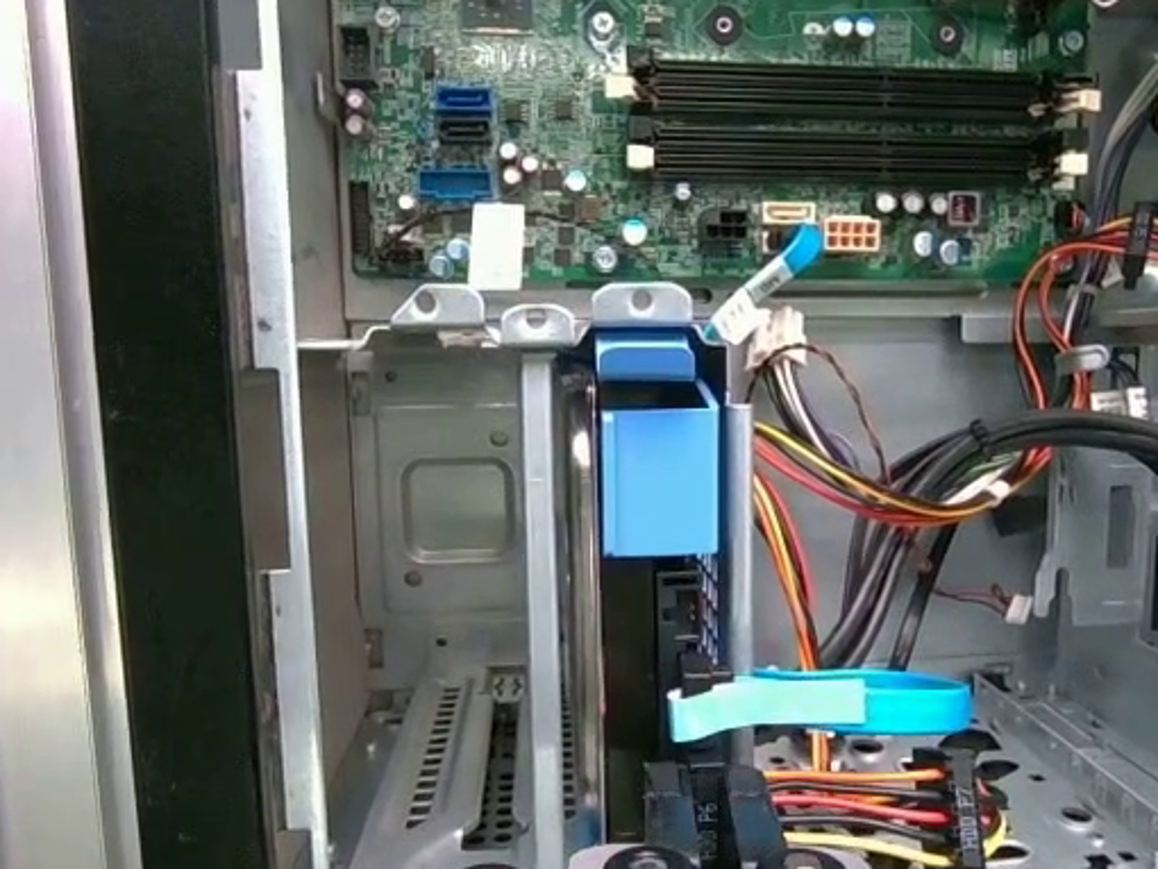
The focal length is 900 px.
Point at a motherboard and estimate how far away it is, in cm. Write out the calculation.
Location: (691, 80)
Opposite edges: (339, 93), (1084, 93)
Size in pixels = 1084 − 339 = 745 px
Real size ≈ 23.7 cm
Distance = focal length × real size / size in pixels = 900 × 23.7 / 745 = 28.6 cm
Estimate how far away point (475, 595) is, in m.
0.32
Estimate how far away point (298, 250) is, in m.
0.24
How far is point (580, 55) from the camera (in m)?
0.28
